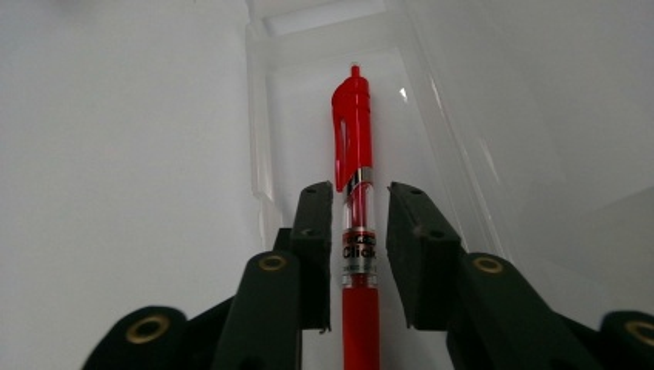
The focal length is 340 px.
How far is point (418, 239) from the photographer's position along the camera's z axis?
0.235 ft

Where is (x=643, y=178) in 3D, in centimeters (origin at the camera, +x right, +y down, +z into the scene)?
(11.3, -0.3, 11.8)

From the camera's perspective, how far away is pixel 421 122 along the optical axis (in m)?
0.14

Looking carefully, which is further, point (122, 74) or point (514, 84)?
point (122, 74)

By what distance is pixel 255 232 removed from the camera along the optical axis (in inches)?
5.18

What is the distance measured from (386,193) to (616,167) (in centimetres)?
8.4

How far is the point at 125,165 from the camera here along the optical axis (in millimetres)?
155

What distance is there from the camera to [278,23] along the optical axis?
0.587 ft

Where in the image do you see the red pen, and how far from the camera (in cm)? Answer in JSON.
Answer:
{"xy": [352, 154], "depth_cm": 11.2}

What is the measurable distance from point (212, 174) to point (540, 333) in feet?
0.42

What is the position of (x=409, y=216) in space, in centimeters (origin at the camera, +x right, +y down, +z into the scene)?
(2.0, 0.7, 8.0)

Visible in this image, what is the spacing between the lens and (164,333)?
57 mm

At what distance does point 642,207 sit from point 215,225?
0.510 ft

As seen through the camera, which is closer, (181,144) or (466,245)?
(466,245)

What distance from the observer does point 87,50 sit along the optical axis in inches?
7.63

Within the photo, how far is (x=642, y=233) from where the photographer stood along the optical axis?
0.11 m

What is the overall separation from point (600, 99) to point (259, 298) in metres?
0.15

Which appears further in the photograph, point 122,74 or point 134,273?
point 122,74
